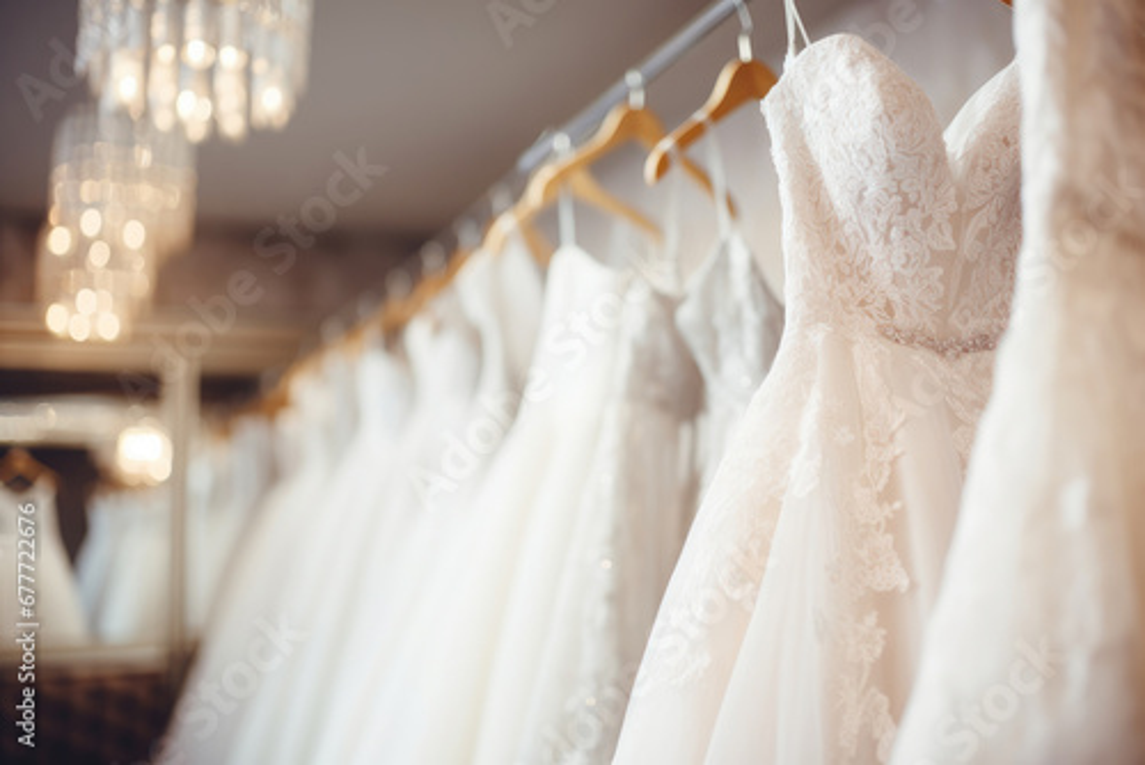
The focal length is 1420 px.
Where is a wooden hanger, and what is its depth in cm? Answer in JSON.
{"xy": [612, 140], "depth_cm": 238.3}
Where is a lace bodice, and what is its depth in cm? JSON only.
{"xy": [896, 200], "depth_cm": 175.2}
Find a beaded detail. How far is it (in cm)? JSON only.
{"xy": [942, 344], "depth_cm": 178.9}
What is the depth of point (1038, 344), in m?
1.399
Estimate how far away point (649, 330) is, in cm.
225.2
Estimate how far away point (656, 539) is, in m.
2.107
